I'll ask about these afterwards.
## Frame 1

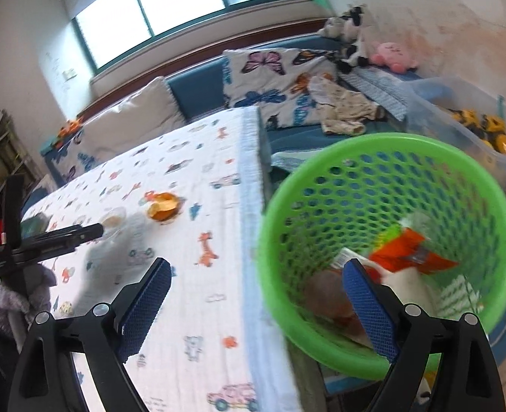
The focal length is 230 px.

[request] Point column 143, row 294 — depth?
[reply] about 8.3 cm
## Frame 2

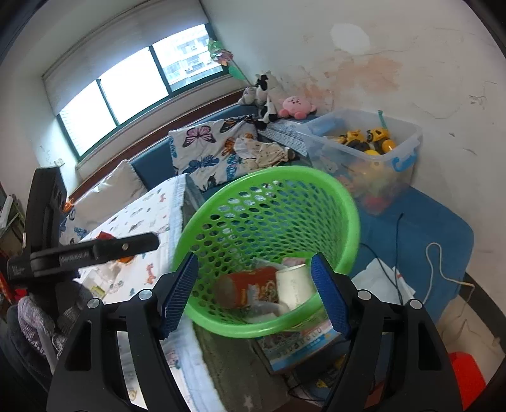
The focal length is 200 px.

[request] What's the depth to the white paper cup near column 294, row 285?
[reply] about 27.5 cm
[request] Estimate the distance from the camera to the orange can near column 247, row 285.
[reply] about 27.6 cm
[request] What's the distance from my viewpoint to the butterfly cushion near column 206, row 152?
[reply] about 117.5 cm
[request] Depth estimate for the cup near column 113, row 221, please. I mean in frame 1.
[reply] about 33.3 cm
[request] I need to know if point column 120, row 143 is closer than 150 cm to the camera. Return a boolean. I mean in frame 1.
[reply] true
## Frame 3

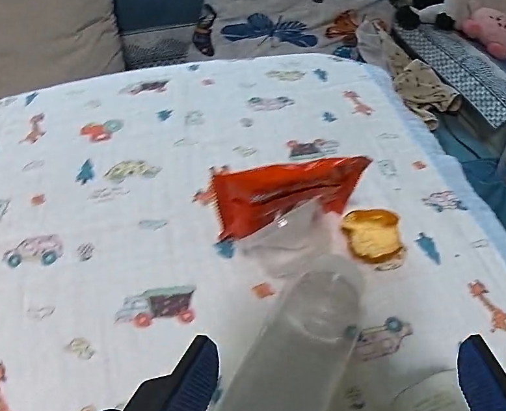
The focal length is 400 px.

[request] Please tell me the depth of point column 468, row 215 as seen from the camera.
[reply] about 34.5 cm
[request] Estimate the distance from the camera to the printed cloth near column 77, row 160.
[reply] about 36.0 cm
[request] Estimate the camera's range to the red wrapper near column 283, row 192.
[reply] about 25.5 cm
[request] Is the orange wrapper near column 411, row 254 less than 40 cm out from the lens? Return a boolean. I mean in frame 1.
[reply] true
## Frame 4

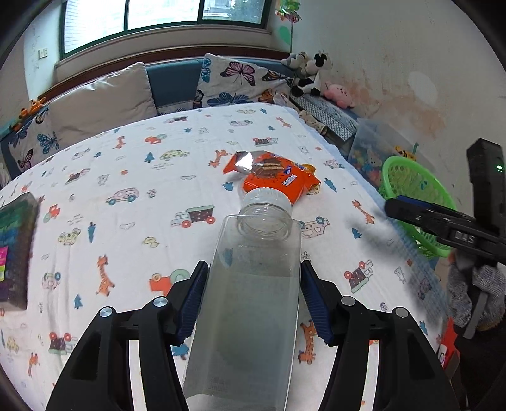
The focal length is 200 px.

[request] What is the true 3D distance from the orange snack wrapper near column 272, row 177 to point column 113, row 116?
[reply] about 96.0 cm
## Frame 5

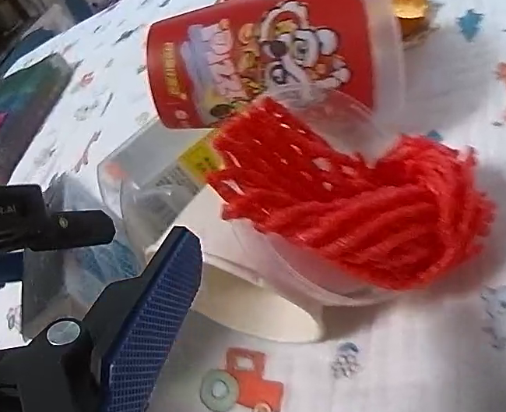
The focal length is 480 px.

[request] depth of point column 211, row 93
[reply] about 21.3 cm
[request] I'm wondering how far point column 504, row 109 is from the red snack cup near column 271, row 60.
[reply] about 11.9 cm
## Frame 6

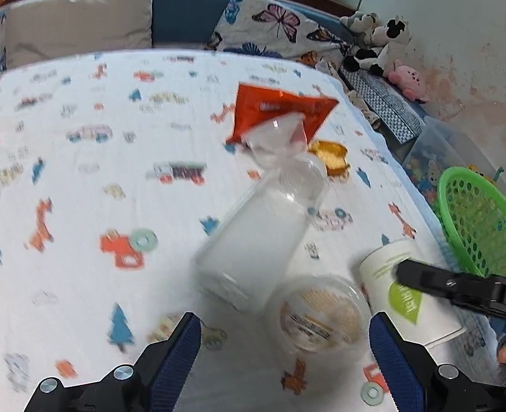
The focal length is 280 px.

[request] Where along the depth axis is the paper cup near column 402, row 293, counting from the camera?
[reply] about 16.1 cm
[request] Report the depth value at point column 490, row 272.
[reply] about 40.6 cm
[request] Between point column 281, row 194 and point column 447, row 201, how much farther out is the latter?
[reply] about 17.4 cm
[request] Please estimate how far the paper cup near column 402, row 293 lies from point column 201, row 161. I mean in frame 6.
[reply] about 21.4 cm
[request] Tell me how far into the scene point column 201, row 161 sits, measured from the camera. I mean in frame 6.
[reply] about 27.6 cm
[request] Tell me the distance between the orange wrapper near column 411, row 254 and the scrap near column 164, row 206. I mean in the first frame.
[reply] about 34.6 cm
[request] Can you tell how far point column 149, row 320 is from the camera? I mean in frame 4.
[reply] about 6.1 cm
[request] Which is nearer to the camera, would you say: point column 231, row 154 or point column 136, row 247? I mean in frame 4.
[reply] point column 136, row 247
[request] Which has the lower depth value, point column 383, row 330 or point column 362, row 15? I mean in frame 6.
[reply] point column 383, row 330
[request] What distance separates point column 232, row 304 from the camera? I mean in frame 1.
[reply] about 21.5 cm
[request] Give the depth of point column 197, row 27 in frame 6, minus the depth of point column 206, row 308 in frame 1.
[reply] 76.3 cm
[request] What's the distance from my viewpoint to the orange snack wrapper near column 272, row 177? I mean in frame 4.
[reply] about 21.6 cm
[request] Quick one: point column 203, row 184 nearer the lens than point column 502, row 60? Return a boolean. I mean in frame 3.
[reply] true
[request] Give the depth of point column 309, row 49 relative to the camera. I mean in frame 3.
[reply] about 104.0 cm
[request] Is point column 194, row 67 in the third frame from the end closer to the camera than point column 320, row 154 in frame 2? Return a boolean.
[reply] false
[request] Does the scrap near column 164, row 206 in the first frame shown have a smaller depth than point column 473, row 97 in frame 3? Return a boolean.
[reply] true
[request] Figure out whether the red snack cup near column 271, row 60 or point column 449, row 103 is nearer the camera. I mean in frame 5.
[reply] the red snack cup near column 271, row 60
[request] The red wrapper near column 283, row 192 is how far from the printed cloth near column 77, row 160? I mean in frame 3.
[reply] about 22.0 cm
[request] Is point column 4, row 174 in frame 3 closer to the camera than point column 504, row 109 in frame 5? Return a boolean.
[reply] false
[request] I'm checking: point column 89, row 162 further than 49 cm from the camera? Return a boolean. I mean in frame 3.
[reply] false
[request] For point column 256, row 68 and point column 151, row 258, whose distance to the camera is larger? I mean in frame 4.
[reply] point column 256, row 68
